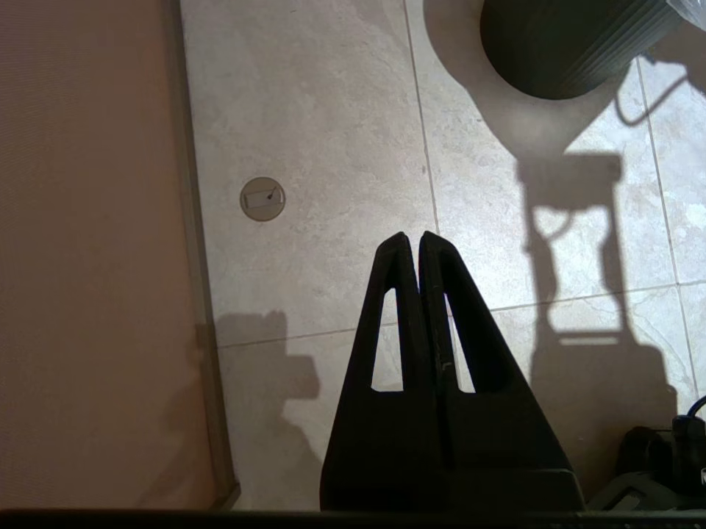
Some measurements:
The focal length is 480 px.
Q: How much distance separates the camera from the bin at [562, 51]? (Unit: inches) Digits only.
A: 20.5
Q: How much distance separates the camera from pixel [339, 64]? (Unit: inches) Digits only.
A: 25.6
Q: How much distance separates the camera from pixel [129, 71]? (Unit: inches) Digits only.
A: 18.9
